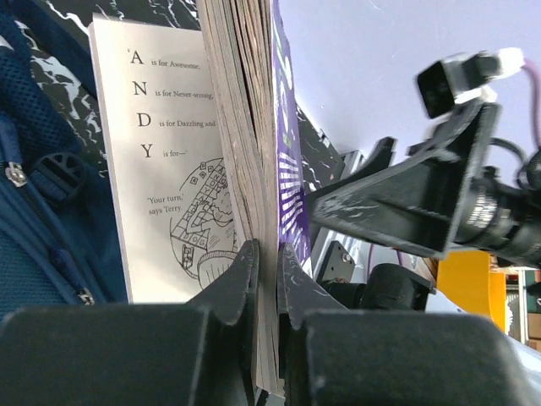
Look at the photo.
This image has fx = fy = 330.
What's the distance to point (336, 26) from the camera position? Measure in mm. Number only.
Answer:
492
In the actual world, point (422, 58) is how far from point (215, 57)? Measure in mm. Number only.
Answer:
459
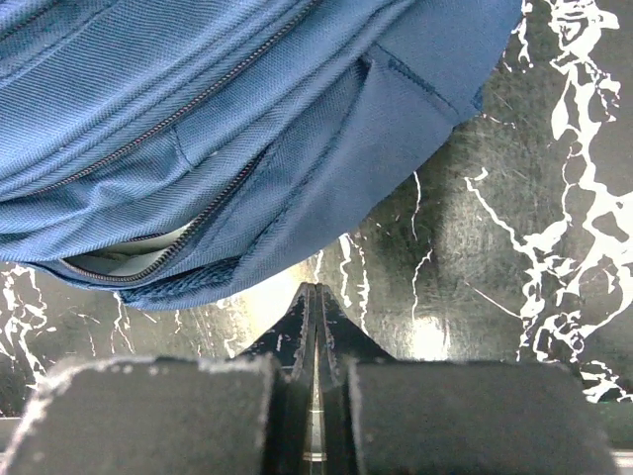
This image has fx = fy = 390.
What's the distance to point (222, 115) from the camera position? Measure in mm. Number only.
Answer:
122
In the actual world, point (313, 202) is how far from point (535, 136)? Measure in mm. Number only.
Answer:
112
